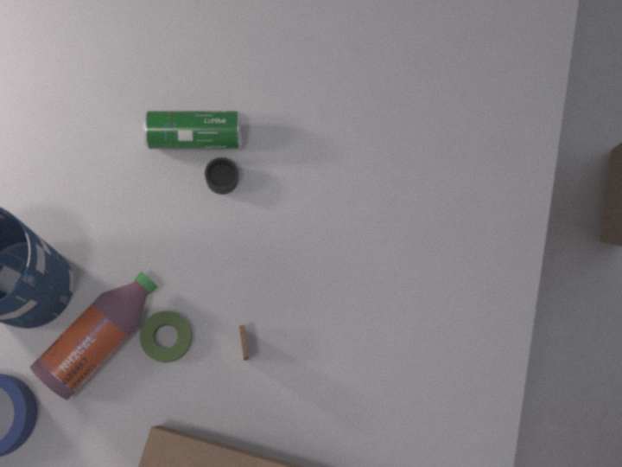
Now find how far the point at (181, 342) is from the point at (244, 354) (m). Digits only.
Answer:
0.094
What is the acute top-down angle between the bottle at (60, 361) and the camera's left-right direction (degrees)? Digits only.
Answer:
49
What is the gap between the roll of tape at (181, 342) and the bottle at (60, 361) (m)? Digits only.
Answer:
0.005
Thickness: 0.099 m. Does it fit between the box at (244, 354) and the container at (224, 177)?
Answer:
Yes
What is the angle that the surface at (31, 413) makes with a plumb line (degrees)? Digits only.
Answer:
0
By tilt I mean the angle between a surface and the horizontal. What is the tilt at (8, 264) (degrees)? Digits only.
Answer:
0
